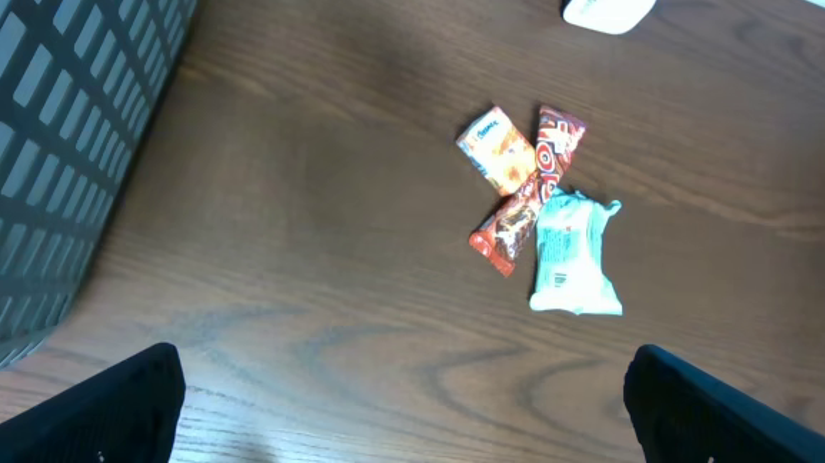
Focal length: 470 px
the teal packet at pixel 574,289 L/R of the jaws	right
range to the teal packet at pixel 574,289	0.456 m
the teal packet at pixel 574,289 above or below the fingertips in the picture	above
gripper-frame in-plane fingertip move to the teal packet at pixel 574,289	right 0.168 m, then down 0.203 m
